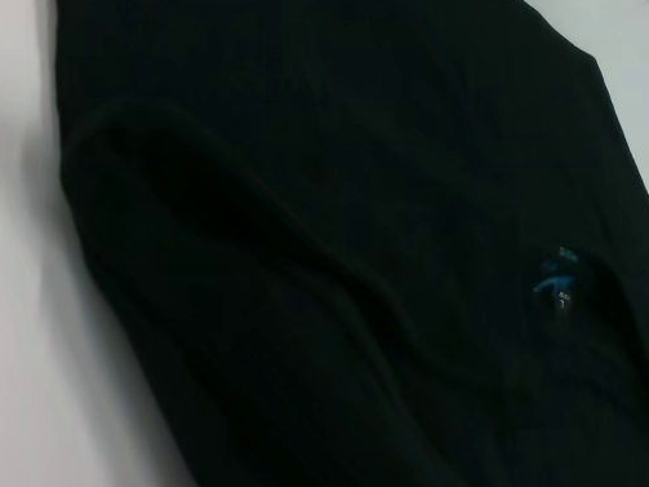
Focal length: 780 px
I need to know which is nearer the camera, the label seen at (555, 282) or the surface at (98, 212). The surface at (98, 212)
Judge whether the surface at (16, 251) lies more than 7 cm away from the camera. Yes
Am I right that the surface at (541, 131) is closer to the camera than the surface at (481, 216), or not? No
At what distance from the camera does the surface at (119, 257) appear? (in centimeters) 19.4 cm
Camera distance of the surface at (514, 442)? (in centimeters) 29.3 cm
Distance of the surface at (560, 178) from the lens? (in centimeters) 47.3 cm
